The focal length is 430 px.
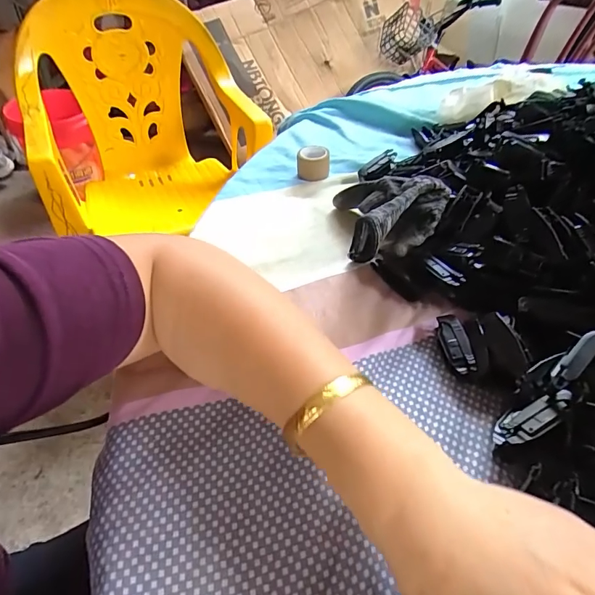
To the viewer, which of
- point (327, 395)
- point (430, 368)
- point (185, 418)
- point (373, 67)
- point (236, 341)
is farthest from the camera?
point (373, 67)

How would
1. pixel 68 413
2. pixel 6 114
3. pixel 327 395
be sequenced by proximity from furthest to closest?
pixel 6 114
pixel 68 413
pixel 327 395

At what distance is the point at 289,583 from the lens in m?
0.215

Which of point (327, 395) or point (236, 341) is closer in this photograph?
point (327, 395)

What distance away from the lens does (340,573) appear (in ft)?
0.703

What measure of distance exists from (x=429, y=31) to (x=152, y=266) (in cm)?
215.7

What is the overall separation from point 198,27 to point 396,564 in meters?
1.427

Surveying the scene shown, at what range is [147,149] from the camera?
1350mm

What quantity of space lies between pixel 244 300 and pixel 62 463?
3.422 ft

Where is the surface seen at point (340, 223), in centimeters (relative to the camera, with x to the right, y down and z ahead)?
(4.2, -7.2, 41.3)

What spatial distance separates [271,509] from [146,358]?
0.420 ft

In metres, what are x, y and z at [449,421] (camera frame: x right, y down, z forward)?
(0.096, 0.078, 0.274)

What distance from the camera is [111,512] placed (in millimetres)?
233

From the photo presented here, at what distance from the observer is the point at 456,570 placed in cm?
16.4

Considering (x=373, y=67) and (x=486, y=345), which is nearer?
(x=486, y=345)

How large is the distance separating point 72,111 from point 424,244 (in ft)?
5.411

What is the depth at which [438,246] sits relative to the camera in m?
0.343

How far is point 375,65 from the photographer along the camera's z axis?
1.978m

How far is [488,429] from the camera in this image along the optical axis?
269 millimetres

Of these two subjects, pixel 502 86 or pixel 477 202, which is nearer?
pixel 477 202

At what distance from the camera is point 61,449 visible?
1.069 meters

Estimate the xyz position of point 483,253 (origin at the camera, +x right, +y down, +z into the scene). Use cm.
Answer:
(14.0, -3.3, 32.5)

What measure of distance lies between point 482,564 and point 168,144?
1422mm
